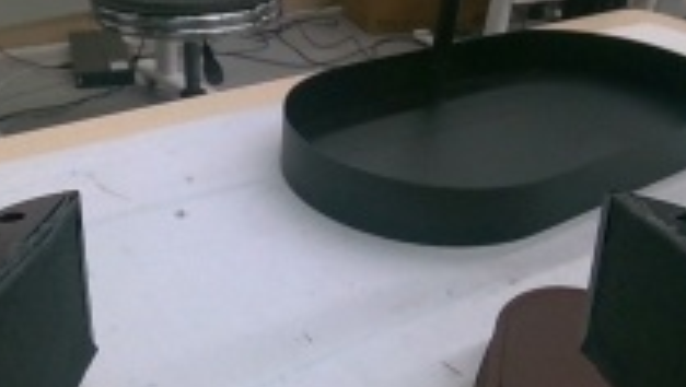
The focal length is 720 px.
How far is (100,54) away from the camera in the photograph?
220.2cm

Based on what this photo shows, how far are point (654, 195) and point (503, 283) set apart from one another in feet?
0.423

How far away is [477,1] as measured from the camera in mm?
2479

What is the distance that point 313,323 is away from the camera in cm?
27.0

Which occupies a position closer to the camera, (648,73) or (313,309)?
(313,309)

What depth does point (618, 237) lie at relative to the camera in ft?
0.349

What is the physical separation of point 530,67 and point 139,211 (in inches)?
12.38

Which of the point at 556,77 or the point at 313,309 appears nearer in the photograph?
the point at 313,309

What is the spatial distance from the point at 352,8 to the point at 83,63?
1150mm

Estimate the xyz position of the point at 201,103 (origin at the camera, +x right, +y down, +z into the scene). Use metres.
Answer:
(-0.090, -0.057, 0.448)

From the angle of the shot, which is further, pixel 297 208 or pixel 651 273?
pixel 297 208

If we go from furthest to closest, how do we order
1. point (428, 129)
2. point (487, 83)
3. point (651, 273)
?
1. point (487, 83)
2. point (428, 129)
3. point (651, 273)

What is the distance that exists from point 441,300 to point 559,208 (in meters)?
0.087

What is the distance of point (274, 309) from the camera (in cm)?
27.5

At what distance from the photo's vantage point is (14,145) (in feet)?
1.247

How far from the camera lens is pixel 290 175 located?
0.356m

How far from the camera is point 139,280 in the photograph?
0.930 feet

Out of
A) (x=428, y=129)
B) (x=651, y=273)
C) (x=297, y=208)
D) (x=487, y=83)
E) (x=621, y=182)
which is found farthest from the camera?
(x=487, y=83)

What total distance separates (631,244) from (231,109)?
365mm

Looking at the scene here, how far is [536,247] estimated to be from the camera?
0.328m

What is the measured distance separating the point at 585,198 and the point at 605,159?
20 mm

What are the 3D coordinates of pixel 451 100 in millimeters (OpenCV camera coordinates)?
(69, -61, 478)

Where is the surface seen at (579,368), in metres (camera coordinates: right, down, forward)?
(0.070, 0.053, 0.218)
